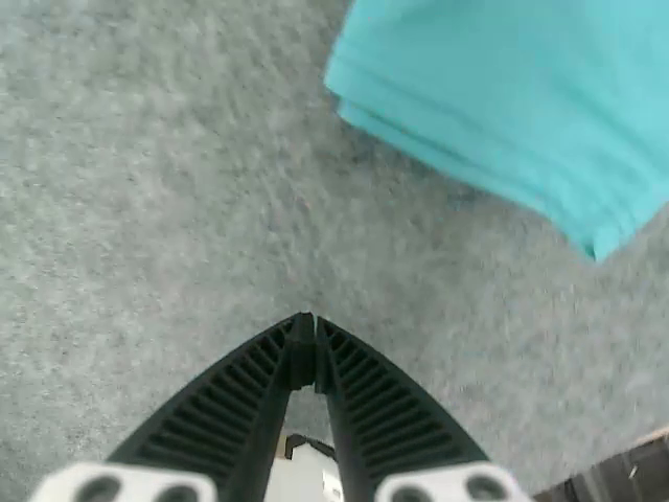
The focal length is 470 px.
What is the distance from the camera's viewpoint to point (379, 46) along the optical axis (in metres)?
0.168

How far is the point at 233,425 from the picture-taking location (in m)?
0.092

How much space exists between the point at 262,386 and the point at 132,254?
0.168 meters

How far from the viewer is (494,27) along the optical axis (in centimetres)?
16.4

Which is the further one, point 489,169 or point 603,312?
point 603,312

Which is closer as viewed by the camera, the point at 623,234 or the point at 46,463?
the point at 623,234

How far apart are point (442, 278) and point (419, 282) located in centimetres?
1.2

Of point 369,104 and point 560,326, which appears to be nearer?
point 369,104

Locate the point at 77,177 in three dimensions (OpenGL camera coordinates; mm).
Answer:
(-134, 37, -237)

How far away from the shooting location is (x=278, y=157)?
0.237m

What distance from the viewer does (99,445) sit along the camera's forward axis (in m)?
0.265

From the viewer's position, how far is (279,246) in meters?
0.245

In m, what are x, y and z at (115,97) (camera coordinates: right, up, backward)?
(-0.111, 0.075, -0.230)

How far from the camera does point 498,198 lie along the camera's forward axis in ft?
0.800

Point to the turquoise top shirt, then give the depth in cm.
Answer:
(524, 105), 16.9 cm

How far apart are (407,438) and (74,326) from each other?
0.225 m

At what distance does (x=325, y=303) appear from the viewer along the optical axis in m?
0.252

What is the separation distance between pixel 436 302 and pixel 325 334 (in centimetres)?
13.9
